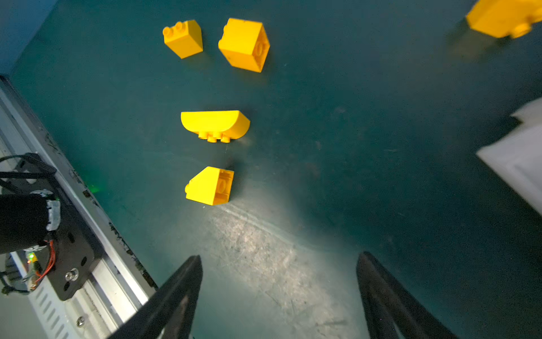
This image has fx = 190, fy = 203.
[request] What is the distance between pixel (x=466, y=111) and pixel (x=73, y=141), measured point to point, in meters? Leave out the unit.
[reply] 0.467
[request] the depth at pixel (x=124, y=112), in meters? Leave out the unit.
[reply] 0.257
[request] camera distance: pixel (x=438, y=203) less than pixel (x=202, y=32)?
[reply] Yes
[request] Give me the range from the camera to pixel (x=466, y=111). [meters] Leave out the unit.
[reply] 0.165
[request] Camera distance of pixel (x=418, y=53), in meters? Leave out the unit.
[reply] 0.180
